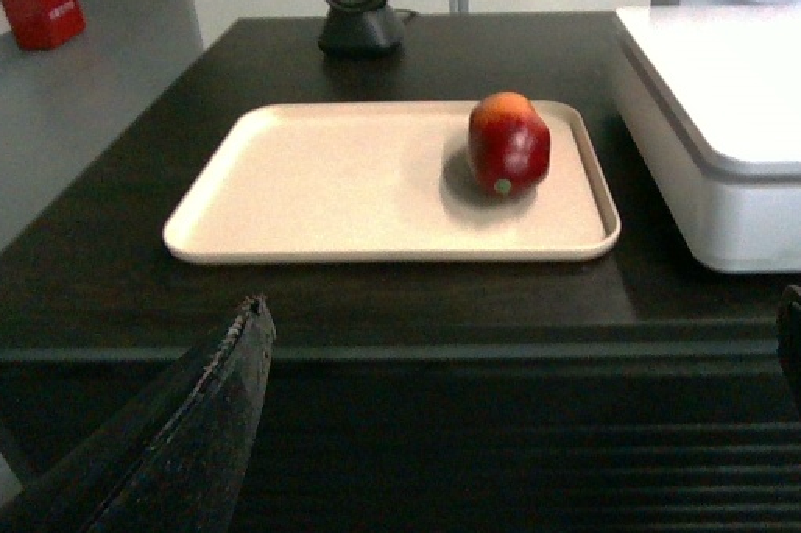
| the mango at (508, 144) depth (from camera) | 426 mm |
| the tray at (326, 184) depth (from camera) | 480 mm |
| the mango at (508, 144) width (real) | 58 mm |
